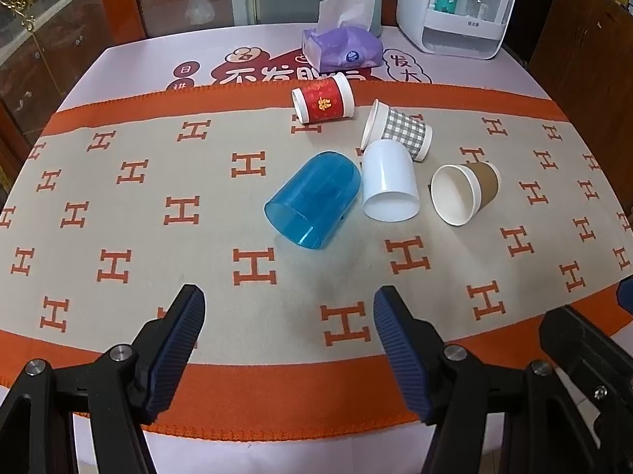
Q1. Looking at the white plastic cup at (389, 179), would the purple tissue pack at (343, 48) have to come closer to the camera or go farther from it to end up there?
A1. Closer

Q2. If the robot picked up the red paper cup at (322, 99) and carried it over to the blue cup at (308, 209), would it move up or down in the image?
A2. Down

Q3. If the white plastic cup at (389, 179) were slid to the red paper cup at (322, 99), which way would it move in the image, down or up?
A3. Up

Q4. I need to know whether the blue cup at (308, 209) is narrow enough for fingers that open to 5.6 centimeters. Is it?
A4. No

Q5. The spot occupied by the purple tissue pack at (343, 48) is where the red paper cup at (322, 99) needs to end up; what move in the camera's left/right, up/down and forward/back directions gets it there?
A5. Right by 5.2 centimeters / up by 14.3 centimeters / forward by 10.4 centimeters

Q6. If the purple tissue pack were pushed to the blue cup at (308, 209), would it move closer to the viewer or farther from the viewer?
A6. Closer

